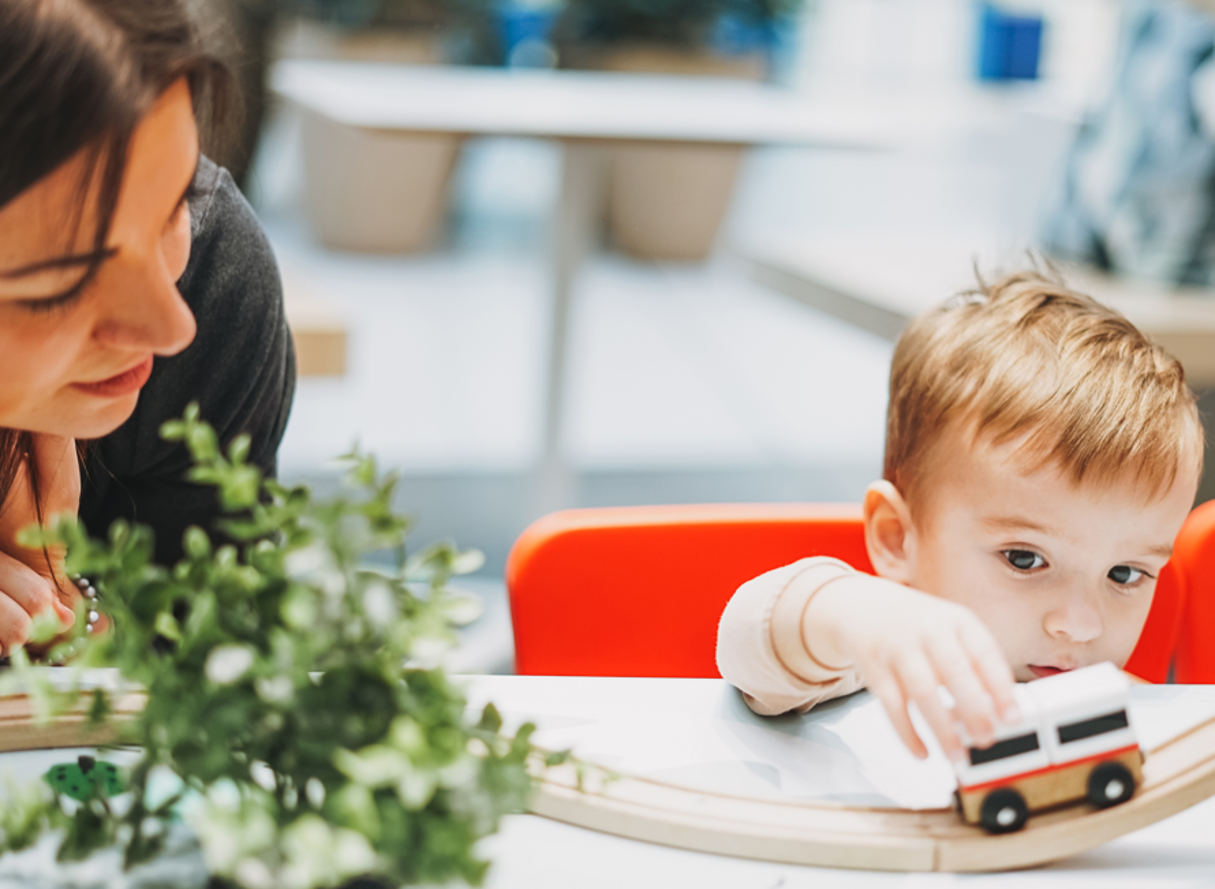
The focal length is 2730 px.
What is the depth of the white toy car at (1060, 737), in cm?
105.7
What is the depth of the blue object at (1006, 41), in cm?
680.3
